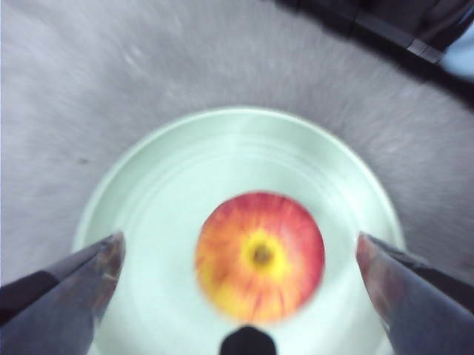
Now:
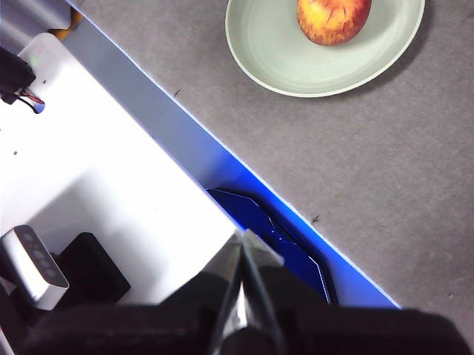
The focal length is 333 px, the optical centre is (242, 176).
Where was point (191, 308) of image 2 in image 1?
on the gripper
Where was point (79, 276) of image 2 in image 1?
out of view
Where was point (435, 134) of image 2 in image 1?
out of view
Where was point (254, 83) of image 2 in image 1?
out of view
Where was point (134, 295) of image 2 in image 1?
out of view
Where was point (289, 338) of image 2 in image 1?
on the gripper
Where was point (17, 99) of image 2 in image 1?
out of view
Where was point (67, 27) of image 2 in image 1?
out of view
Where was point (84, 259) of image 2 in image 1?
out of view
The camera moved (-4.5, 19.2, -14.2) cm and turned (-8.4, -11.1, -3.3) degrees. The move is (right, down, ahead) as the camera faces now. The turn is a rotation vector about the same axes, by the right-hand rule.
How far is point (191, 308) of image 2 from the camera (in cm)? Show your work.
Same point in image 1: it moves with the camera, so can't triangulate
Depth by eye ≈ 5.8 cm
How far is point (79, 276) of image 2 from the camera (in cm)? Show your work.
Same point in image 1: out of view, so can't triangulate
Depth by eye ≈ 37.2 cm
